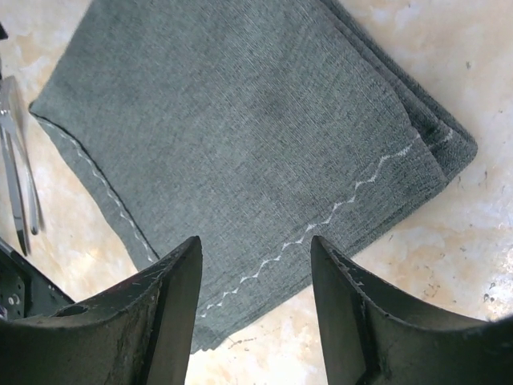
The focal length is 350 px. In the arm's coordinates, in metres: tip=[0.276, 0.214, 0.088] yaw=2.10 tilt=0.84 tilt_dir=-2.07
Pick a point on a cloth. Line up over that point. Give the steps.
Cloth: pixel (247, 132)
Where the gripper would land: (316, 211)
Gap right in the picture ≈ -0.046 m
Gap up in the picture ≈ 0.046 m
Picture right, in the arm's axes = (cos(yaw), sin(yaw)) = (cos(2.10), sin(2.10)) = (-0.505, 0.863)
Picture up, in the arm's axes = (-sin(yaw), cos(yaw)) = (-0.863, -0.505)
Move = gap right × picture right + gap up × picture up = -0.046 × (-0.505, 0.863) + 0.046 × (-0.863, -0.505) = (-0.016, -0.063) m
Target = tip + move = (0.276, 0.214) + (-0.016, -0.063) = (0.260, 0.151) m
Length of the move = √((-0.016)² + (-0.063)²) = 0.065 m
Lined up before moving (within 0.02 m)? 0.065 ≥ 0.02, so no
